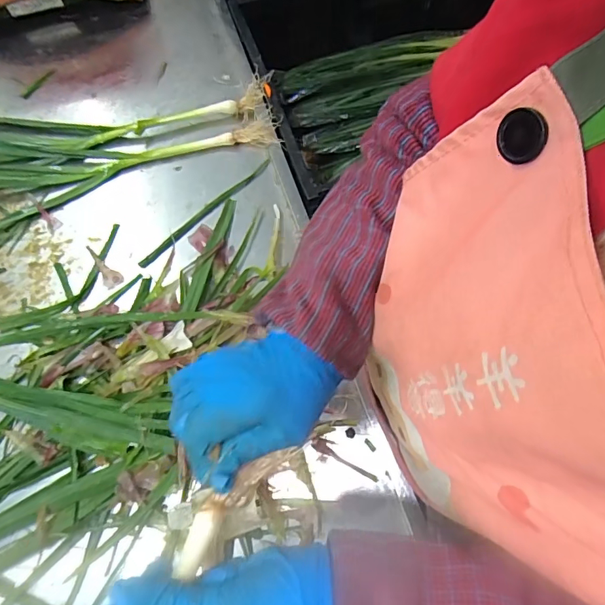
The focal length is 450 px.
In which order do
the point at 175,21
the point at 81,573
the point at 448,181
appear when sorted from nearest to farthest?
the point at 448,181 → the point at 81,573 → the point at 175,21

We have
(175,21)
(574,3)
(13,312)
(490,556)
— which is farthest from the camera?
(175,21)

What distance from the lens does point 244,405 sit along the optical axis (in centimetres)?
30.5

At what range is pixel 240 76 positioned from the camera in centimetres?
68.8

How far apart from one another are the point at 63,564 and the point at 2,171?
515 mm

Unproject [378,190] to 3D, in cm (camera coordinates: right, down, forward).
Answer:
(6.0, -8.7, 33.8)

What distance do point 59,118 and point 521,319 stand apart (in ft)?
2.537

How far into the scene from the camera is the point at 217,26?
0.741 meters

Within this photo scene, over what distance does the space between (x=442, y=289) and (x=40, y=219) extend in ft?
1.988

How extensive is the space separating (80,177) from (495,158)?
0.620 meters

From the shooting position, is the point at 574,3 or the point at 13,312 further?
the point at 13,312

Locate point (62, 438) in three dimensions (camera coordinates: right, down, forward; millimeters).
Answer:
(-259, 146, 528)

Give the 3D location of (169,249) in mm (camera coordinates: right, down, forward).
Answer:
(-173, -74, 616)

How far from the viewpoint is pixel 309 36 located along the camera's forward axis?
835 mm

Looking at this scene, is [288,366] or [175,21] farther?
[175,21]

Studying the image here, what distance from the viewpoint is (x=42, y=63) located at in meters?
0.744

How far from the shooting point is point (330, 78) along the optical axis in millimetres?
717

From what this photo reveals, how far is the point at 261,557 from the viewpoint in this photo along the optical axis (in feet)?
0.978

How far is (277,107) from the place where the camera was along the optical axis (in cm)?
64.7

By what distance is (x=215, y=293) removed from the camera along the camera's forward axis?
0.596 meters

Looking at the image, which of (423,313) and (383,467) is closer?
(423,313)

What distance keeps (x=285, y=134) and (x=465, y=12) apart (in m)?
0.581

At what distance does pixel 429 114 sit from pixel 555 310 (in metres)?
0.213
